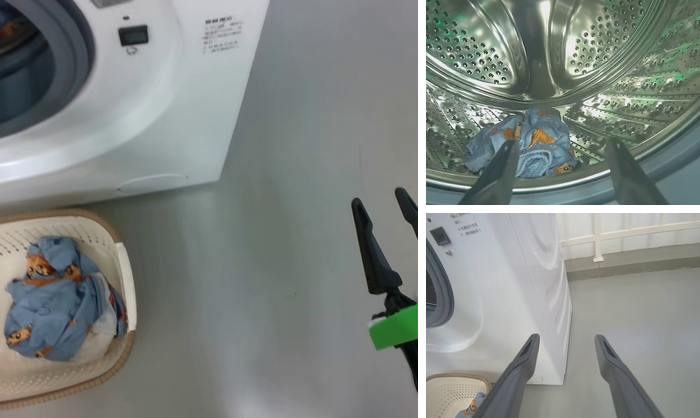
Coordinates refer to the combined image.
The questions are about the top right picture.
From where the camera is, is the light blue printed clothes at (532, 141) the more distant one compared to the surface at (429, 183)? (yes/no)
yes
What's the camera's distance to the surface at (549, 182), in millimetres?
It's 222 mm away.
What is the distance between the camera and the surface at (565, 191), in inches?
I'd estimate 8.3 in.
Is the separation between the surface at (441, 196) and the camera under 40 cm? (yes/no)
yes
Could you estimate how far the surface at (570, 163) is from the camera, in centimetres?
Depth: 26.0 cm.
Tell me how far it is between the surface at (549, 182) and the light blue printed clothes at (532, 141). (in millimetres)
61 mm or so.
